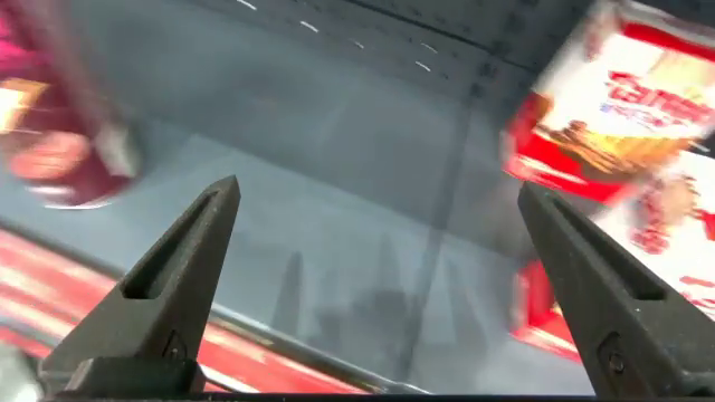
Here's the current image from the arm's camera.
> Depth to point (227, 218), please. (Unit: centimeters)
About 11.2 cm.
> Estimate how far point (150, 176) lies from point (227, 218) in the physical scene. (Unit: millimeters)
About 204 mm.
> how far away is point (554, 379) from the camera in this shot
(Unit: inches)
About 9.5 in.
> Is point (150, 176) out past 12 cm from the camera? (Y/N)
Y.
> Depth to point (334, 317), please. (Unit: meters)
About 0.239 m.
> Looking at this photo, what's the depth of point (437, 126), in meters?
About 0.370 m.
